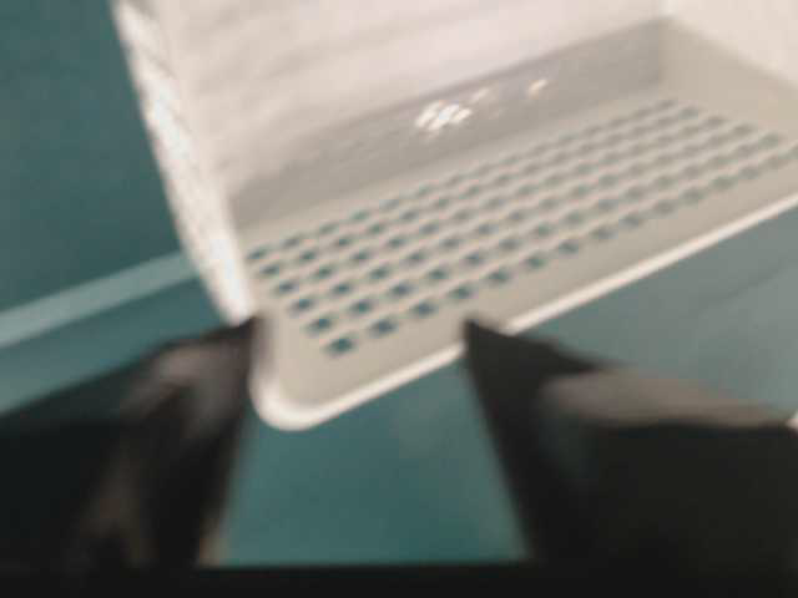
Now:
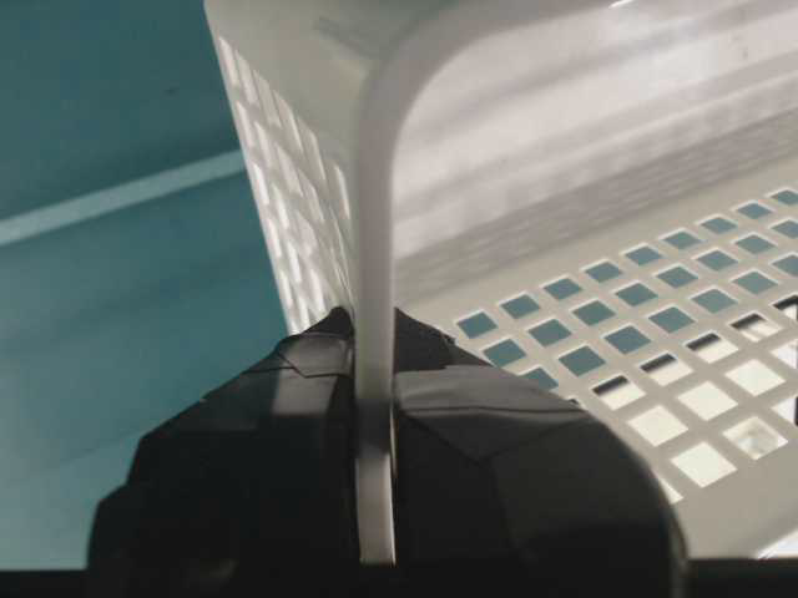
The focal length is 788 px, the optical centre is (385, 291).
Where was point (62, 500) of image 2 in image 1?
out of view
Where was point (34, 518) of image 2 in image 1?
out of view
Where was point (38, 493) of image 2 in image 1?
out of view
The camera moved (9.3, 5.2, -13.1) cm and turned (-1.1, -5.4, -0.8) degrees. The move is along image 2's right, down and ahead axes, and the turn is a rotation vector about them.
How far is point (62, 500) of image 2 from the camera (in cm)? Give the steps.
Same point in image 1: out of view, so can't triangulate
Depth by eye: about 55.8 cm
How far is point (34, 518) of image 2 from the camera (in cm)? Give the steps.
Same point in image 1: out of view, so can't triangulate
Depth by eye: about 55.4 cm
